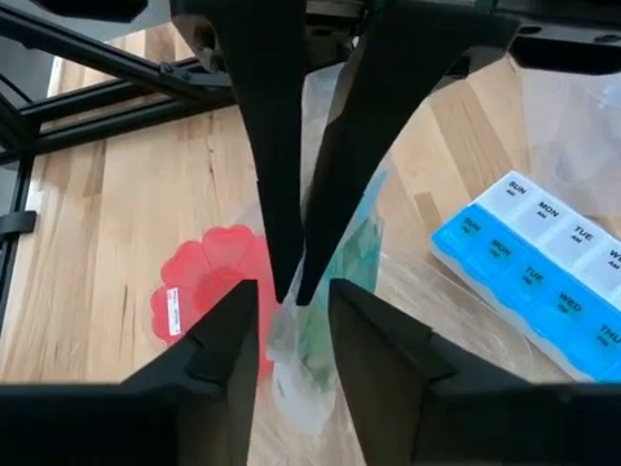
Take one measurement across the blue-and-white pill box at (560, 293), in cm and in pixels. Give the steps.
Physical span ≈ 9.1 cm
Opposite edges: (526, 335), (611, 235)
Apparent span = √((611 − 526)² + (335 − 235)²) = 131 px
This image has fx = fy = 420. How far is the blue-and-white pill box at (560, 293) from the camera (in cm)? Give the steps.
Depth = focal length × physical span / apparent span = 420 × 9.1 / 131 = 29.2 cm
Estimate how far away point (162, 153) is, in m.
0.470
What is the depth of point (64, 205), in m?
0.468
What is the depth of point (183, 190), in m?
0.438
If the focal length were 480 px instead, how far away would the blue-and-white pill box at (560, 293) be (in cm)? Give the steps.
Depth = focal length × physical span / apparent span = 480 × 9.1 / 131 = 33.3 cm
